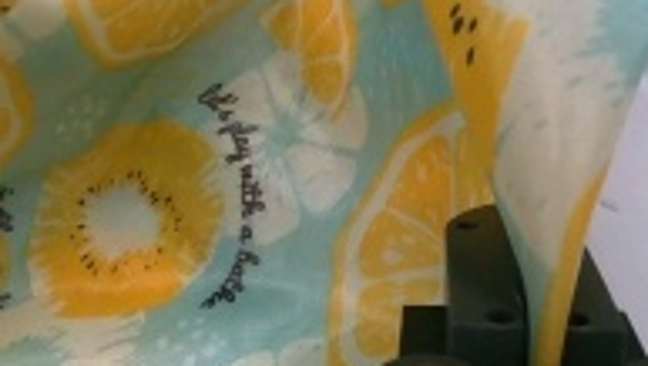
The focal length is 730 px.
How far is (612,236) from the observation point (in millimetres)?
158

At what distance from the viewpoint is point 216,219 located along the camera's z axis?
0.17 m

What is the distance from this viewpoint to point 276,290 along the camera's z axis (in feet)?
0.51

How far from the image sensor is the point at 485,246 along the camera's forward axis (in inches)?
3.74

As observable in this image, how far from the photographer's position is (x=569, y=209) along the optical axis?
0.263 ft

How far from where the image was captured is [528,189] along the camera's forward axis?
85 millimetres

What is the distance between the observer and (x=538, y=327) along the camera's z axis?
0.08 metres
